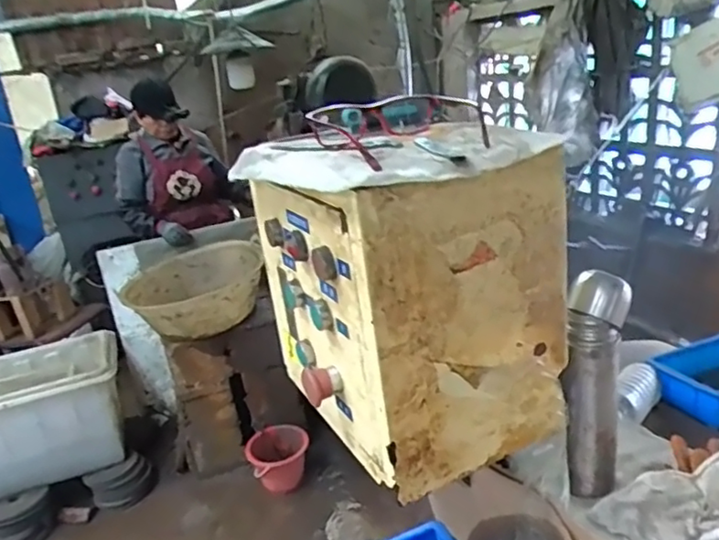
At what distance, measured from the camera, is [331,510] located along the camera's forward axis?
2.080m

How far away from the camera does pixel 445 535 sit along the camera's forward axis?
33.42 inches

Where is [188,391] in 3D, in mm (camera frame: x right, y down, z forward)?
(-602, 428, 2159)

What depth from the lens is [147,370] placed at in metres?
2.450

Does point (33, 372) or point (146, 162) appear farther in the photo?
point (146, 162)

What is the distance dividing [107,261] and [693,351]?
6.556 ft

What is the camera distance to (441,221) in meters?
0.478

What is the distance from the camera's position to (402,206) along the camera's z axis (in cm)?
46.1

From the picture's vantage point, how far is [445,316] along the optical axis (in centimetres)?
50.9

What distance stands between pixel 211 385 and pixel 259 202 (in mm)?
1577

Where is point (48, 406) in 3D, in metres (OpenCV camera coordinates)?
(-0.998, 0.438, 1.959)

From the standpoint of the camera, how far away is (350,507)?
2.033 meters

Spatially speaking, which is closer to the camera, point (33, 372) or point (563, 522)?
point (563, 522)

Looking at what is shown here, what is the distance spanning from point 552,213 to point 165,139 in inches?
90.50

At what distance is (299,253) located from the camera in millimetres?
582

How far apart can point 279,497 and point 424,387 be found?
1.687m

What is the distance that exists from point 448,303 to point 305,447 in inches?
65.95

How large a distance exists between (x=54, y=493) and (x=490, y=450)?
6.399ft

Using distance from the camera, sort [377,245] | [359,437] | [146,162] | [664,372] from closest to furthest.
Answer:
[377,245]
[359,437]
[664,372]
[146,162]

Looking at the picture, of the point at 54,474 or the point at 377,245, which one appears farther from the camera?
the point at 54,474

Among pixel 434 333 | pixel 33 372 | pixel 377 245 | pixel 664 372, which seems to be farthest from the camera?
pixel 33 372

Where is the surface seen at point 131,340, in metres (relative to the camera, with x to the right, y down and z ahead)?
(-0.888, 0.272, 2.380)

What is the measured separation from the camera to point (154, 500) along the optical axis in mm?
2143
